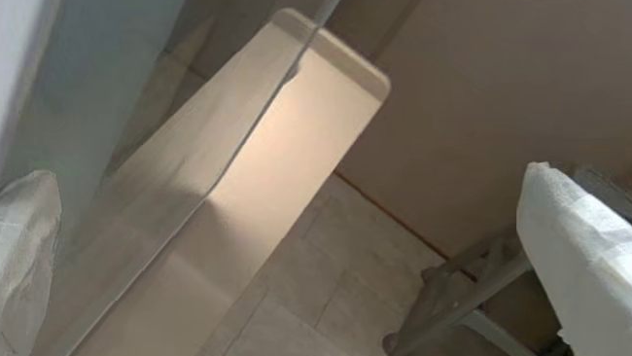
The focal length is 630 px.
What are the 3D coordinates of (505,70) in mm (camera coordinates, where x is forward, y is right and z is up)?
(1962, 541, 310)

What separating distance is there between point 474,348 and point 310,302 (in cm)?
68.0

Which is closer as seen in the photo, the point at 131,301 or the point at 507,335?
the point at 131,301

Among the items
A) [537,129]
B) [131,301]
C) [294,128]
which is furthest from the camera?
[537,129]

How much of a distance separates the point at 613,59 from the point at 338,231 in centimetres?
90.5

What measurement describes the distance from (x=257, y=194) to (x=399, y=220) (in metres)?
1.677

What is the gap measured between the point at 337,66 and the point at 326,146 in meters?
0.202

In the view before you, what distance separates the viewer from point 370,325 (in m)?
1.889

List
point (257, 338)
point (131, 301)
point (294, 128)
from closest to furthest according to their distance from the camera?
1. point (131, 301)
2. point (294, 128)
3. point (257, 338)

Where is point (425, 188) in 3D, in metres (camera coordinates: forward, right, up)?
(2.190, 0.355, -0.038)

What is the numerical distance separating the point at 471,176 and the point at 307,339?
798 millimetres

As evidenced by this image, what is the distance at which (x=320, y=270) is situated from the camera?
1899 mm

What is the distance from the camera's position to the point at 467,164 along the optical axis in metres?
2.109

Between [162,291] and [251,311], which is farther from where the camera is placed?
[251,311]

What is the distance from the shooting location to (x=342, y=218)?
83.69 inches

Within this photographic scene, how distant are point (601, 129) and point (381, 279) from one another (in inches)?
30.07

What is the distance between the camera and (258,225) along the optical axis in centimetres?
58.1

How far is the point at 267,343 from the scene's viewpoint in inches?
62.65

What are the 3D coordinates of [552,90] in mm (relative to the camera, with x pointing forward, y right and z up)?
(1931, 665, 244)

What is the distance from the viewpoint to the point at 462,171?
6.964ft

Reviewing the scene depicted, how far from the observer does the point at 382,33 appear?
2053 mm

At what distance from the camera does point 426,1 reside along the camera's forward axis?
197.2cm

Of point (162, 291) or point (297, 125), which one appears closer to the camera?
point (162, 291)
